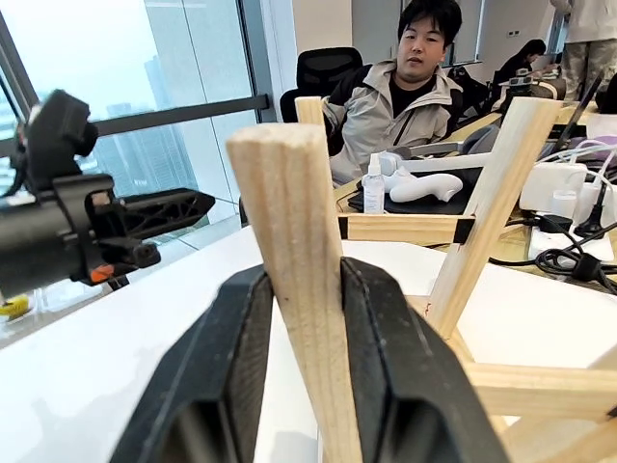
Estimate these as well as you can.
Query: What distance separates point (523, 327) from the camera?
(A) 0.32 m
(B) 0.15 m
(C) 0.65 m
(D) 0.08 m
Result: A
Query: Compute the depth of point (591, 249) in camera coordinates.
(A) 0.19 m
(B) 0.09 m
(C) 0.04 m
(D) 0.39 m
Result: D
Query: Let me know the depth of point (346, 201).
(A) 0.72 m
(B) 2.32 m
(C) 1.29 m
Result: A
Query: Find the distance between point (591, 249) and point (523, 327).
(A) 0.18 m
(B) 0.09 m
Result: A
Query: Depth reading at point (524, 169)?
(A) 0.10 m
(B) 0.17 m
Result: B
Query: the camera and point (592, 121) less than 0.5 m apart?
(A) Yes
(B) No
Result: B
